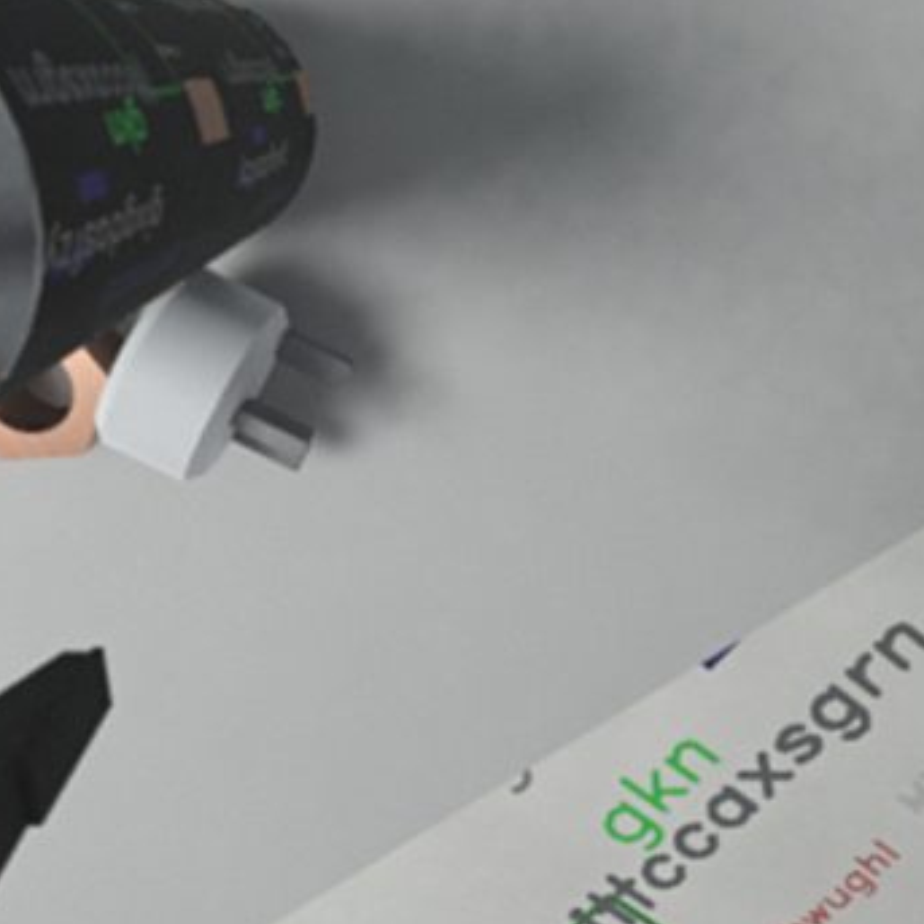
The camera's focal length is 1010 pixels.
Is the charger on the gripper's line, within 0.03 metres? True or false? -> false
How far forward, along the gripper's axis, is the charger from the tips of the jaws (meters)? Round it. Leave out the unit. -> 0.10
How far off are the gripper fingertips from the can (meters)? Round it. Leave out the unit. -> 0.07
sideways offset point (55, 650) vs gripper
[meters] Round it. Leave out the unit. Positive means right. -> -0.12
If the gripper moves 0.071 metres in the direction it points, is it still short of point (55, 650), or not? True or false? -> true
